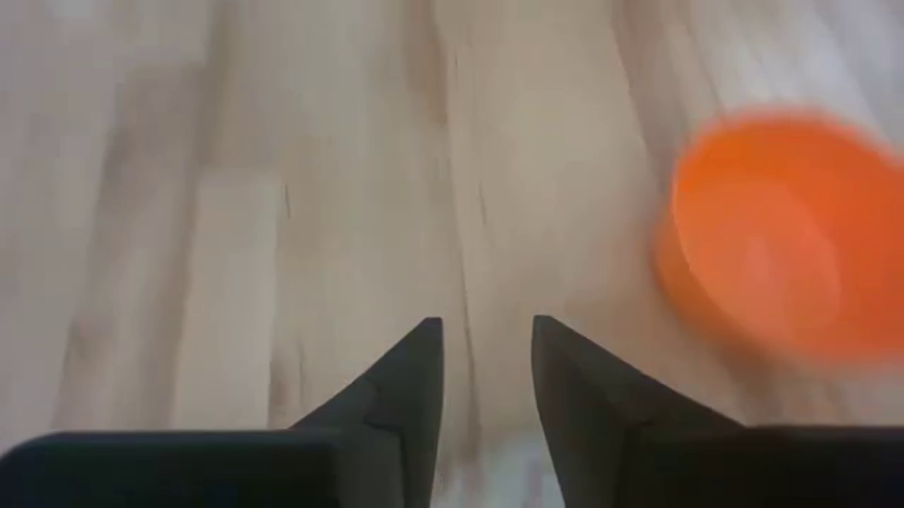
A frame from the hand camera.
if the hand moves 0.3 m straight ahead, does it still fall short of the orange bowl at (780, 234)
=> no
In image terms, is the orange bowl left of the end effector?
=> no
